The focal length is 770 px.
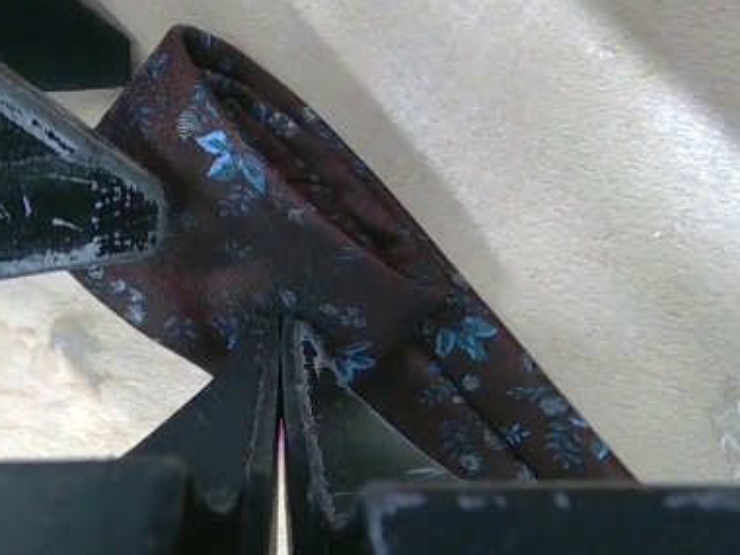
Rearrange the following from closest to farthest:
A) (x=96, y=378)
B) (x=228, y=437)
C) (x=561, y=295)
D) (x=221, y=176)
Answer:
(x=228, y=437)
(x=221, y=176)
(x=561, y=295)
(x=96, y=378)

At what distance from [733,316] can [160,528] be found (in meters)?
0.14

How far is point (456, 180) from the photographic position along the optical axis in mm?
161

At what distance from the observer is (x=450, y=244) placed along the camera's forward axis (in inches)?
6.47

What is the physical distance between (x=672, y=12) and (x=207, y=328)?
0.344ft

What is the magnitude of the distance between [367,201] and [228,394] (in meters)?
0.07

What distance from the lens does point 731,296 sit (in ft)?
0.50

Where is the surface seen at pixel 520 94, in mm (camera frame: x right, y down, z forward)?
(30, -36, 154)

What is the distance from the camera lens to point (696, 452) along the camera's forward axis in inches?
6.28

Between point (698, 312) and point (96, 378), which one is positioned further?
point (96, 378)

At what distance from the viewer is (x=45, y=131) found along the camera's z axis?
103mm

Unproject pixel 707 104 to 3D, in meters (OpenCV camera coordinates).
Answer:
(0.062, -0.032, 0.146)

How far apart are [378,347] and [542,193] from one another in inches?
1.78

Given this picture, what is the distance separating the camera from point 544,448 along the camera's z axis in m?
0.16

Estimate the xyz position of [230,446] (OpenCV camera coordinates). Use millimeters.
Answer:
(-16, 19, 87)

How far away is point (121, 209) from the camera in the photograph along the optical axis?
11.5 cm

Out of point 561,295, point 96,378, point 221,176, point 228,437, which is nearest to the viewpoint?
point 228,437

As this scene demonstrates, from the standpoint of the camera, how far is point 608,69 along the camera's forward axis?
149 millimetres

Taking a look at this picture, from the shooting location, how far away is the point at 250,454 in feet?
0.28

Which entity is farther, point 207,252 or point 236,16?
point 236,16

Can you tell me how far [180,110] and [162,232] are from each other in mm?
29

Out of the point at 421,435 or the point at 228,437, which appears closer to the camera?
the point at 228,437

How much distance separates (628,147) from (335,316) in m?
0.07
